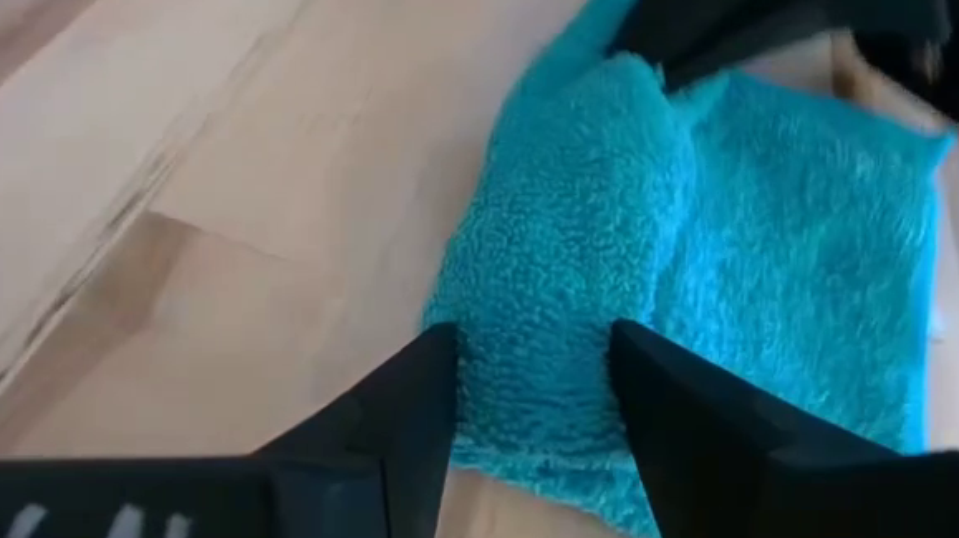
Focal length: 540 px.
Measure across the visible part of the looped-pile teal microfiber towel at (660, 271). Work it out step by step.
True size ~ 12.0 cm
Opposite edges: (475, 195), (921, 380)
Size in pixels = sqrt((921 - 475)**2 + (380 - 195)**2) = 483 px
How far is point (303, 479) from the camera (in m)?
0.04
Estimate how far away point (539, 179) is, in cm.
12.3
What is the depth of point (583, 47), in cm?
15.7
